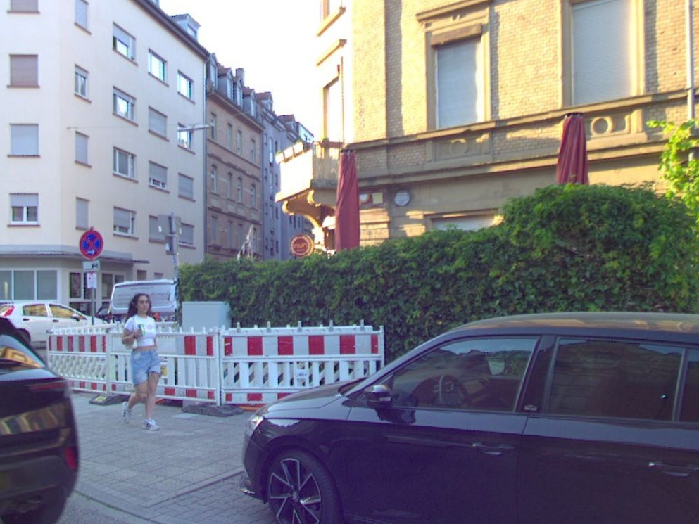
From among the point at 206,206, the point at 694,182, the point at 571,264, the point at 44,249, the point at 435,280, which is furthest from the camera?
the point at 206,206

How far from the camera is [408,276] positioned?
894 cm

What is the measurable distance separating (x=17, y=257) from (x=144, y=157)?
10.7 meters

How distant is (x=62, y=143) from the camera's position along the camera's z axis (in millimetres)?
27484

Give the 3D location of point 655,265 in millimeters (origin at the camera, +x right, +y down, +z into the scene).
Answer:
(3002, 42, 7671)

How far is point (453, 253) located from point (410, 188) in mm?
8317

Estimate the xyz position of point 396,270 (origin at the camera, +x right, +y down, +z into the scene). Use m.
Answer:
(0.56, 0.10, 9.07)

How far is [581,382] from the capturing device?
3731 millimetres

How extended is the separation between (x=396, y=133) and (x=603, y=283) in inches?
390

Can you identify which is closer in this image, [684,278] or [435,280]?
[684,278]

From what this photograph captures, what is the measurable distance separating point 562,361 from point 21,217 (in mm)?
27500

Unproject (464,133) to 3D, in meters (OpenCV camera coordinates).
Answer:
(2.47, -2.76, 16.28)

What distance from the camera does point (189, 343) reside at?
9.21 m

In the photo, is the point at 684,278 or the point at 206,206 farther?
the point at 206,206

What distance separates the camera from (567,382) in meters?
3.81

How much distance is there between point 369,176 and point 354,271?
804 cm

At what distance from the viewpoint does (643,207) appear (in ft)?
25.9

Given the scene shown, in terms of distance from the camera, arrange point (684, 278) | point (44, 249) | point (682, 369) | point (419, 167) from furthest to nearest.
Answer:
point (44, 249) > point (419, 167) > point (684, 278) > point (682, 369)

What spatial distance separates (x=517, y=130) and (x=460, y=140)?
1247 millimetres

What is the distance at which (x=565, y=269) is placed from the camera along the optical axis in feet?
26.8

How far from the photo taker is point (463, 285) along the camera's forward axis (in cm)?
868

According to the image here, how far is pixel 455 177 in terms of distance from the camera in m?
16.2

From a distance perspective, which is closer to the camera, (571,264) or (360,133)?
(571,264)
